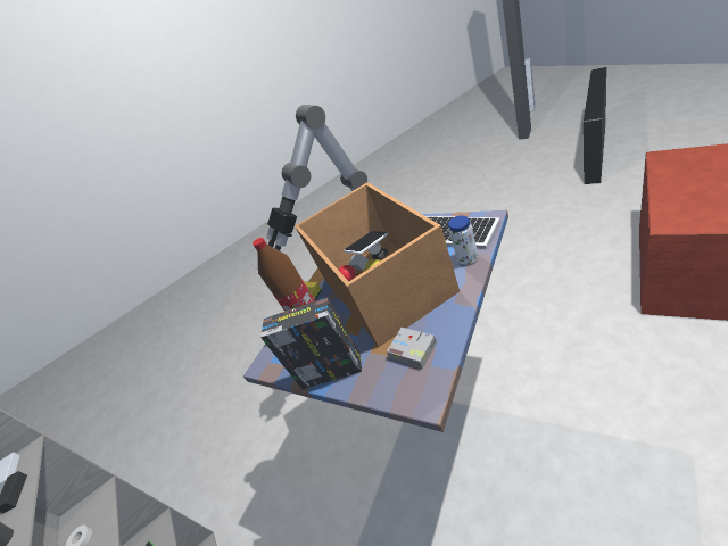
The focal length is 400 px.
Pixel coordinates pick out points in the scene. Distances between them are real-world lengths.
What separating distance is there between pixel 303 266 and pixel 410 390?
217.3 centimetres

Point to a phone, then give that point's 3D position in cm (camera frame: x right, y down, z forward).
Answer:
[365,242], at (0.5, -8.9, 117.6)

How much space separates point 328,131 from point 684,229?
1305mm

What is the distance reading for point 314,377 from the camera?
0.967m

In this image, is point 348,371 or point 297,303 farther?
point 297,303

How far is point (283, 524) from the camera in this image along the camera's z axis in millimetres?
1609

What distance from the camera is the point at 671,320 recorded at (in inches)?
65.67

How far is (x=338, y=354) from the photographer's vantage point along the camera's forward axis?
923mm

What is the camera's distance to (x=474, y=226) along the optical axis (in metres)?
1.203

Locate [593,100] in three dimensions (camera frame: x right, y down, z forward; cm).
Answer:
(138.0, -103.8, 239.7)

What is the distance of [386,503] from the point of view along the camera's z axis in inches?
60.32

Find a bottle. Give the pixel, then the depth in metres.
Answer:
[281,276], 1.006 metres

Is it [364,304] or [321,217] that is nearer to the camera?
[364,304]

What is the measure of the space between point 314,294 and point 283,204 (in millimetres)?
288

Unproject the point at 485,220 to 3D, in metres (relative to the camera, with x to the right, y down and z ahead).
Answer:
(0.368, -0.161, 1.210)

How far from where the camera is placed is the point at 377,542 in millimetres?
1446

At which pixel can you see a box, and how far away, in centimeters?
[412, 347], 93.5 centimeters

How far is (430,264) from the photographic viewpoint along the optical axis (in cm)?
96.0

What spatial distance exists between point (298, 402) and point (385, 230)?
3.815 ft

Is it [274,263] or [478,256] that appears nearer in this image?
[274,263]
